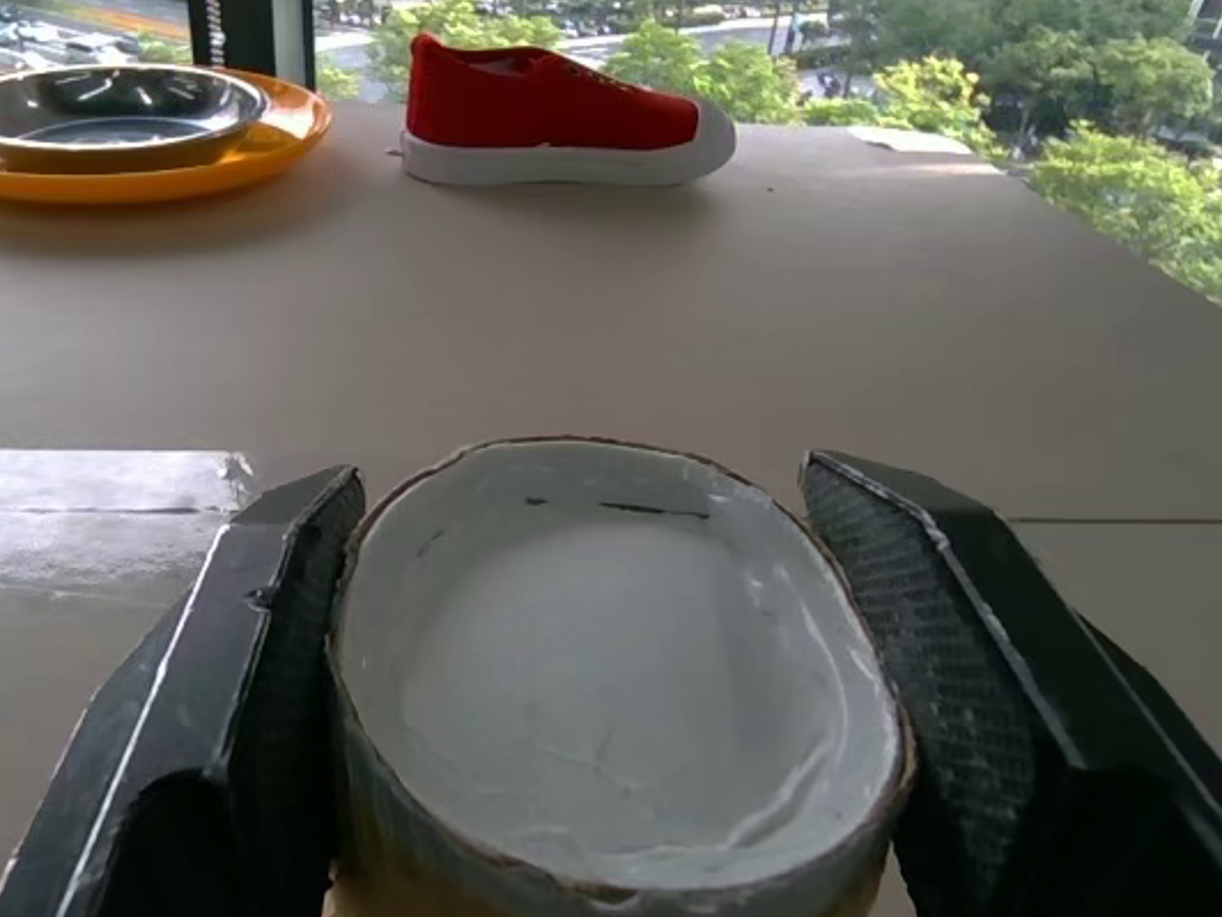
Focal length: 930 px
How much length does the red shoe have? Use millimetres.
169 mm, roughly.

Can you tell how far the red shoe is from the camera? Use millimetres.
Around 466 mm.

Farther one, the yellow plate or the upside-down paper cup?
The yellow plate, by depth.

